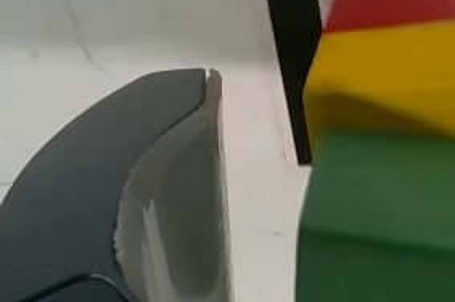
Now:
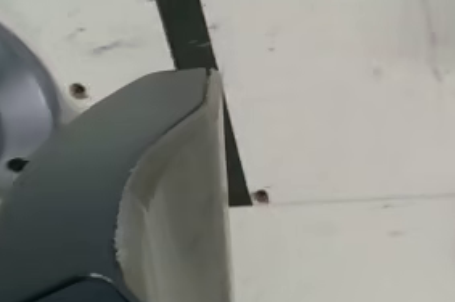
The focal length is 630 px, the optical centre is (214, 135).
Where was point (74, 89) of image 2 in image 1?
out of view
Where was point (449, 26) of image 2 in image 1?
[85, 5]
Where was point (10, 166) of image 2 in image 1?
out of view
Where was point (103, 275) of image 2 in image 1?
on the gripper
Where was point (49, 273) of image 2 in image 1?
on the gripper
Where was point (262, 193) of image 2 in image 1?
out of view
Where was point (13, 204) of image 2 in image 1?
on the gripper
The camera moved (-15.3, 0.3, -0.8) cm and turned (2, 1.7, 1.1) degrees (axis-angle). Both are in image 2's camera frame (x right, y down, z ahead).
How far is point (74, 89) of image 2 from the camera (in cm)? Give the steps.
Match in image 1: out of view, so can't triangulate
Estimated depth ≈ 30.8 cm
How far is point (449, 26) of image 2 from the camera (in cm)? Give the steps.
Match in image 1: (85, 5)
Lens distortion: small
With the camera's turn undone = (85, 5) rotated by (-2, -1.7, -1.1) degrees = (64, 30)
Parallax in x = 64 − 449 = -385 px
Pixels from centre = 64 − 214 = -150 px
Depth = (focal length × move right − pixels from centre × move ahead) / parallax = (630 × (-15.3) − (-150) × (-0.8)) / (-385) = (-9639 − 120) / (-385) = -9759 / (-385) = 25.3 cm
